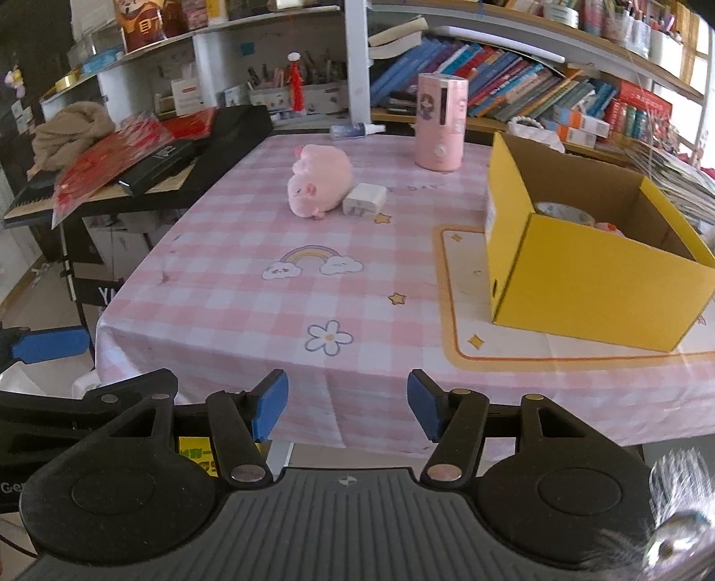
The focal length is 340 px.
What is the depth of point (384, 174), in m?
0.51
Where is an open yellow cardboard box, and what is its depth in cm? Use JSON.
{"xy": [581, 258], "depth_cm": 20.8}
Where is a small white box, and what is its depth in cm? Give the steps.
Pixel: (364, 200)
Edge pixels: (345, 197), (384, 204)
Span in pixels = √((384 - 345)² + (204 - 197)²) = 40 px
Real span ≈ 5.0 cm
Distance = focal length · real span / span in pixels = 340 · 5.0 / 40 = 42.5 cm
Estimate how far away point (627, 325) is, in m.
0.23
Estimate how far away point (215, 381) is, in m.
0.30
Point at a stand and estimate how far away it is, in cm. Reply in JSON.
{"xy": [148, 170], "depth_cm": 50.4}
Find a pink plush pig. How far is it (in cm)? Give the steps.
Pixel: (318, 181)
Edge pixels: (292, 174), (349, 192)
Span in pixels = √((349 - 292)² + (192 - 174)²) = 60 px
Real span ≈ 7.5 cm
Distance = focal length · real span / span in pixels = 340 · 7.5 / 60 = 42.5 cm
